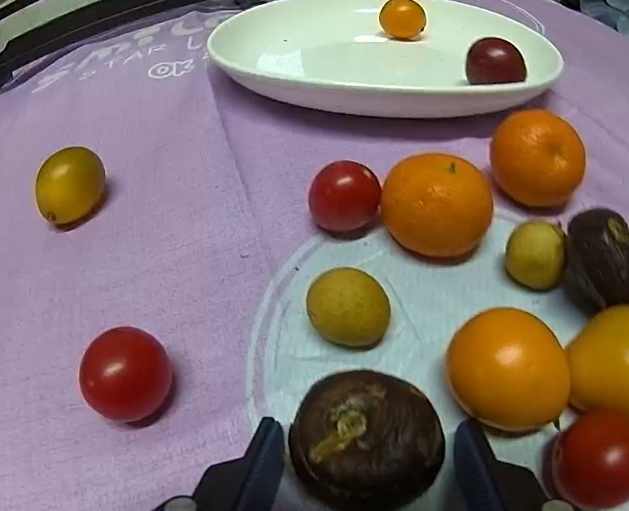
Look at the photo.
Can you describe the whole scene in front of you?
Small round fruits and tomatoes in red, orange, yellow and dark brown are spread over a purple cloth with a pale printed area. A white oval dish at the back holds a small orange fruit and a dark red one. My two dark gripper fingers are on either side of a dark brown, round item at the front.

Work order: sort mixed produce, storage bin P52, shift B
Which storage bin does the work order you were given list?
Bin P52

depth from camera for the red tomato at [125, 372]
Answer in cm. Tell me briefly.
The camera is 12 centimetres from the red tomato at [125, 372].

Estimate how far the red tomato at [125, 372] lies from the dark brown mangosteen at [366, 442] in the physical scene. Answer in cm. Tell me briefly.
Straight line: 7 centimetres.

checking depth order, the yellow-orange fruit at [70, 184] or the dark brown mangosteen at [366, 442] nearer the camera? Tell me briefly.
The dark brown mangosteen is nearer the lens.

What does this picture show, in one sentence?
It shows a gripper reaching around a dark brown, round item on a purple cloth, with colourful small fruits and tomatoes scattered about and a white dish behind them.

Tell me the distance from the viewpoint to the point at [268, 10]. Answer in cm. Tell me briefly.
It's roughly 34 centimetres from the lens.

